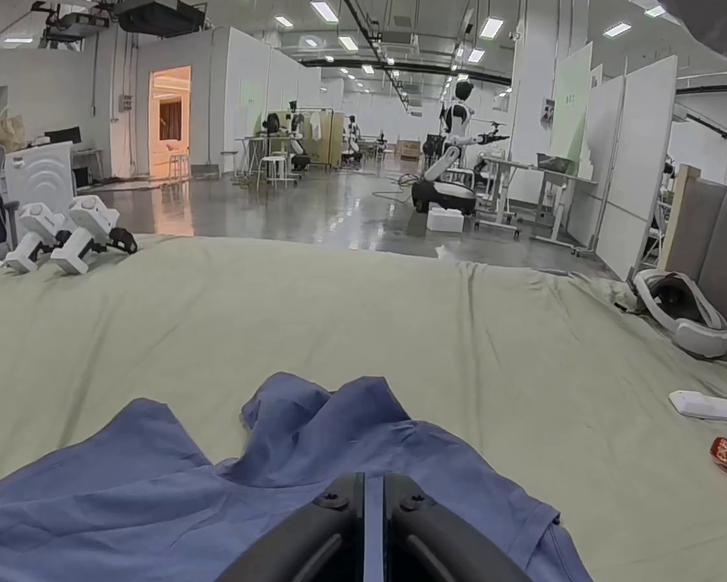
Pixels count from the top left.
closer to camera: the spot at pixel column 577, row 110 or the spot at pixel column 356, row 355?
the spot at pixel column 356, row 355
Which one is less deep in the scene, the spot at pixel column 181, row 310 or the spot at pixel column 210, row 179?
the spot at pixel column 181, row 310
How far off is the spot at pixel column 356, row 355 from the spot at pixel column 181, row 310?
about 0.30 m
Note to self: check how much farther the spot at pixel column 359, row 112 is from the camera than the spot at pixel column 402, row 406.
about 6.08 m
What distance separates the spot at pixel column 528, row 45 from the spot at pixel column 402, row 406?
about 6.25 m
How far back from the lens is the spot at pixel column 528, row 45?
about 4.53 m
